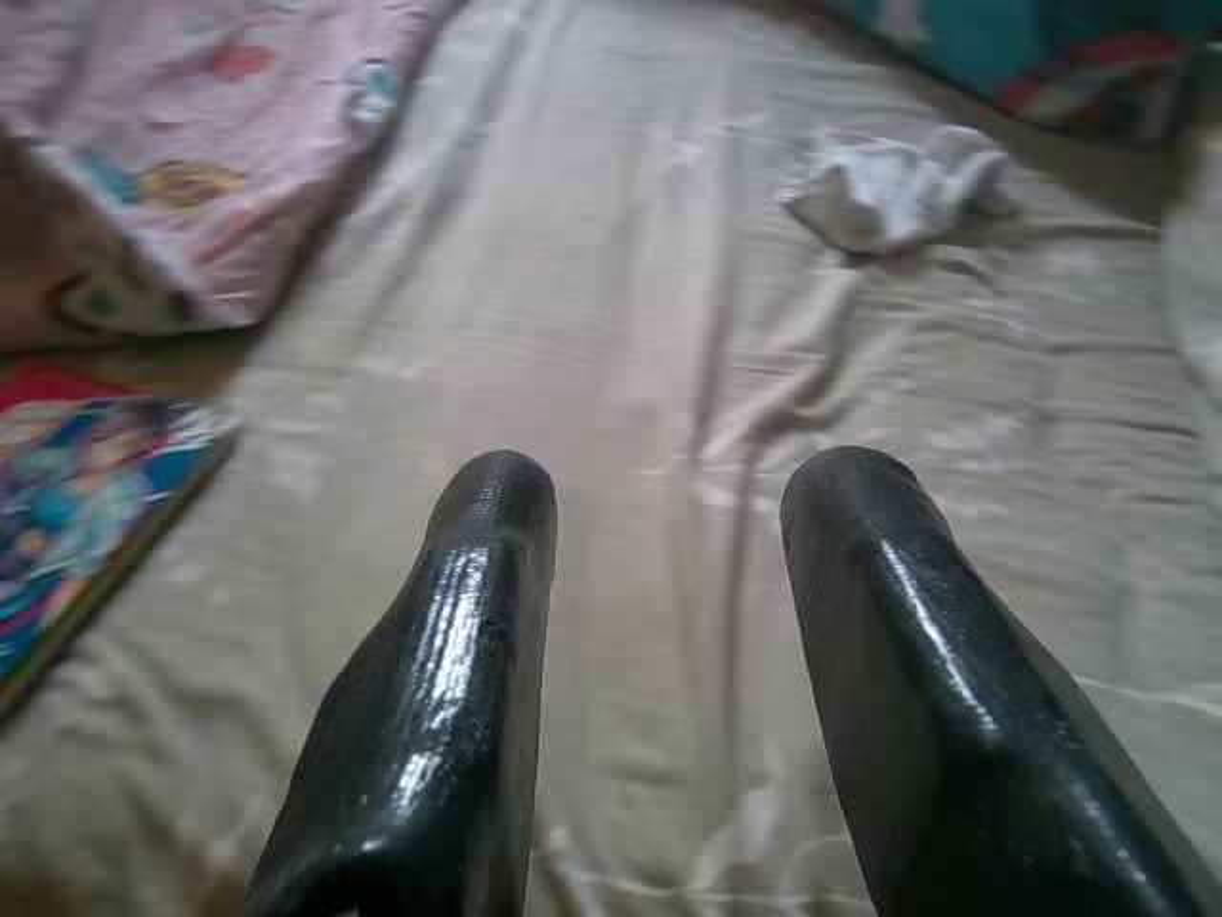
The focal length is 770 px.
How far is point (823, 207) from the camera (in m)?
0.62
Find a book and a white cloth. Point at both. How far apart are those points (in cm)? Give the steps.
Book: pixel (104, 459), depth ~ 43.2 cm
White cloth: pixel (881, 195), depth ~ 62.0 cm
Difference in the image plane ~ 54.6 cm
Depth difference = 62.0 - 43.2 = 18.8 cm
Distance = sqrt(difference in the image plane**2 + depth difference**2) = sqrt(54.6**2 + 18.8**2) = 57.7 cm
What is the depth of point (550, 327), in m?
0.53
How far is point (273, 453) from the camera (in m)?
0.45
